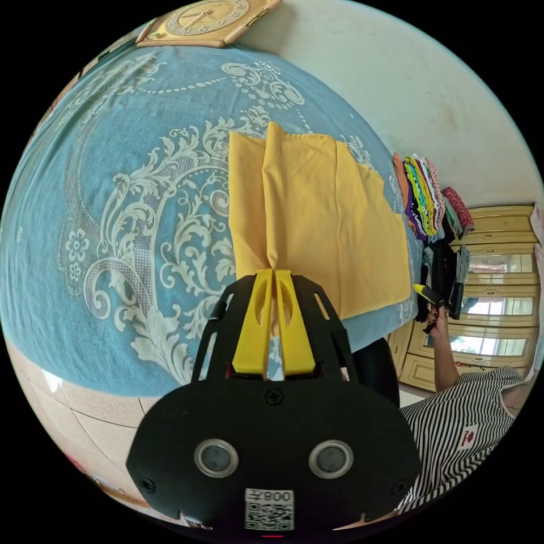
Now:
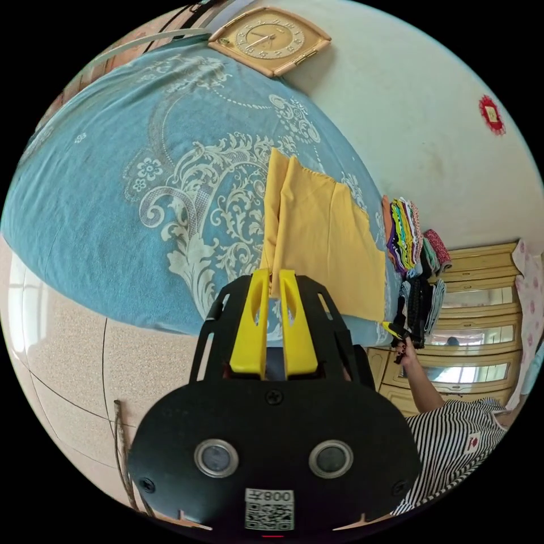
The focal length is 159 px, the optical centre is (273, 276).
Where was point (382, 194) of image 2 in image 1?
[392, 152]
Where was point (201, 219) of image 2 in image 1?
[150, 285]
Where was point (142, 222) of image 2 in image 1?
[95, 315]
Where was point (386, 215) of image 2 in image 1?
[401, 176]
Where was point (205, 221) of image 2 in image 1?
[156, 286]
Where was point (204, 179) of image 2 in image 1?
[137, 228]
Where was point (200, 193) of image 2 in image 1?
[137, 252]
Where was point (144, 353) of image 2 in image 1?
hidden
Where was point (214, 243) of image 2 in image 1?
[175, 311]
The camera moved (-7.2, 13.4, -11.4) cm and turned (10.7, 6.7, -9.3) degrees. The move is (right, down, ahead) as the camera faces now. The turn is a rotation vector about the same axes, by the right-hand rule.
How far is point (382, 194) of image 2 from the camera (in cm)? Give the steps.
Match in image 1: (392, 152)
Lens distortion: too large to triangulate
Depth by eye: about 125.2 cm
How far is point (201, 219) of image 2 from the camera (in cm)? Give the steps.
Match in image 1: (150, 285)
Lens distortion: too large to triangulate
Depth by eye: about 29.2 cm
